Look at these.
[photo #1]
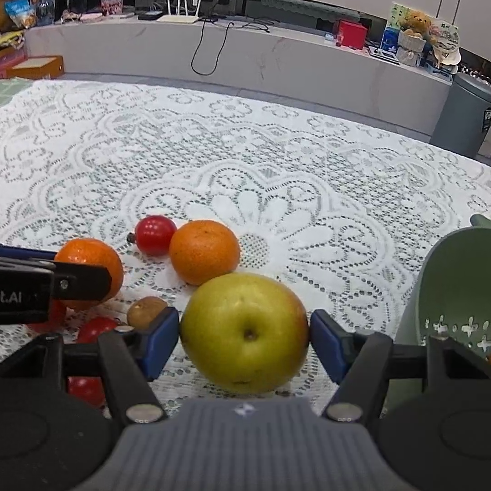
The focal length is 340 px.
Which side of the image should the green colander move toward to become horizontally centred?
left

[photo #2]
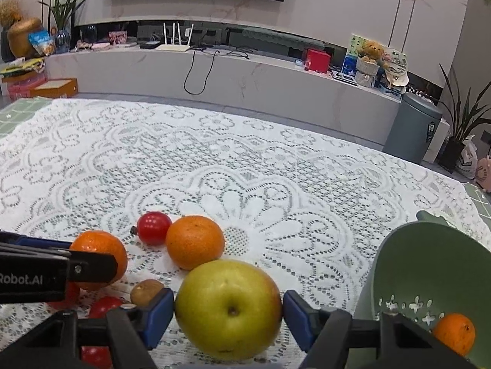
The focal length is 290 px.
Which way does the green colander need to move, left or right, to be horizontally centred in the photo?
left

